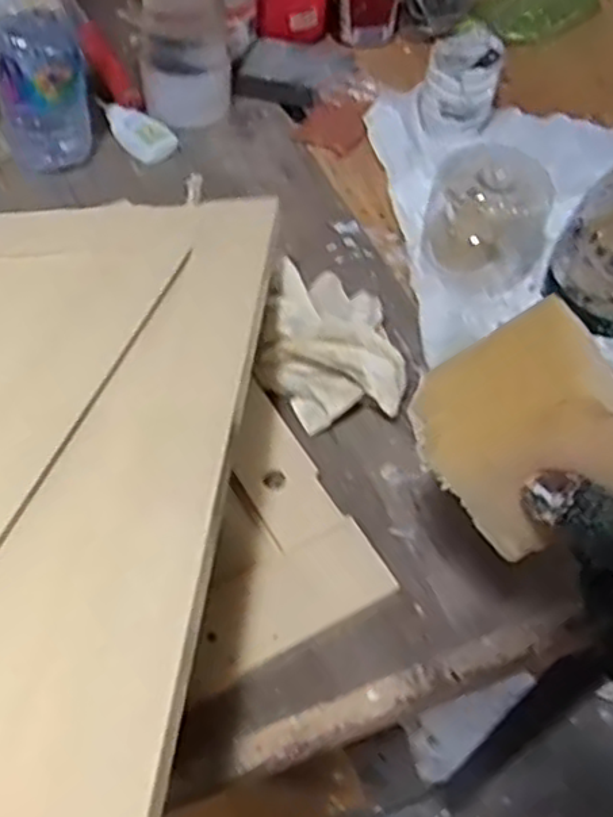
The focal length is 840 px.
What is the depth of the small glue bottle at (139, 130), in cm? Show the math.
Opposite edges: (100, 103), (173, 153)
Real size: about 7.8 cm
Size in the image = sqrt((173 - 100)^2 + (153 - 103)^2) = 88 px
Depth = focal length * real size / size in the image = 840 * 7.8 / 88 = 74.5 cm
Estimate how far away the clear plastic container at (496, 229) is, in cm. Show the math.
Opposite edges: (491, 143), (491, 296)
Real size: about 11.7 cm
Size in the image = 296 - 143 = 153 px
Depth = focal length * real size / size in the image = 840 * 11.7 / 153 = 64.2 cm
